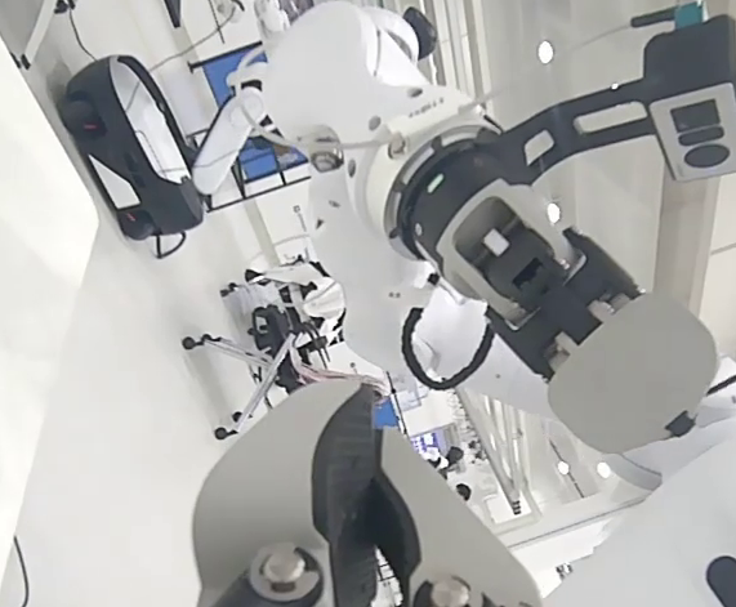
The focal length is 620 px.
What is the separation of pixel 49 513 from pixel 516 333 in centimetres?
158.4

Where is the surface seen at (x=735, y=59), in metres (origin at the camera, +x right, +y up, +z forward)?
(0.135, 0.089, 0.243)

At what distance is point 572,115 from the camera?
29.5 cm

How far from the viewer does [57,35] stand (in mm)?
2801

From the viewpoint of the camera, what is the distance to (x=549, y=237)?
242mm

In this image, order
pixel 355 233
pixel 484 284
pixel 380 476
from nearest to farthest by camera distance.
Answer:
pixel 380 476 → pixel 484 284 → pixel 355 233

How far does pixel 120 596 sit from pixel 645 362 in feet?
5.907

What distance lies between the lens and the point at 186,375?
9.452 ft

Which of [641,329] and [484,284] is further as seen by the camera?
[484,284]

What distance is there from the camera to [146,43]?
4.079 metres

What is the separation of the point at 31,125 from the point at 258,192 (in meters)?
4.288

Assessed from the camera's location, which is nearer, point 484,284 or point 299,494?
point 299,494

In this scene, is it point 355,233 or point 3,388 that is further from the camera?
point 3,388

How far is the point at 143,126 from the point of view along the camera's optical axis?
249.5 centimetres

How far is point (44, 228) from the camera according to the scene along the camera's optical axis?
1.785 feet

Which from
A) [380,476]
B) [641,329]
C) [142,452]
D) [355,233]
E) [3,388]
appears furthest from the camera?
[142,452]

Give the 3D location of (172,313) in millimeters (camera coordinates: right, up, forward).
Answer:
(-938, -50, 3006)

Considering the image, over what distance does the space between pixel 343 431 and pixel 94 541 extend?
5.872ft

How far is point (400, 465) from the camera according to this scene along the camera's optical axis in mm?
112

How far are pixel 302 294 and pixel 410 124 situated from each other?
150.71 inches

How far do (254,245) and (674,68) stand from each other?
505.1cm

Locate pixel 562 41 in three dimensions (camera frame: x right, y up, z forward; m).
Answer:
(1.641, 2.179, 5.675)

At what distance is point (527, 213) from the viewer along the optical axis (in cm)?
24.9
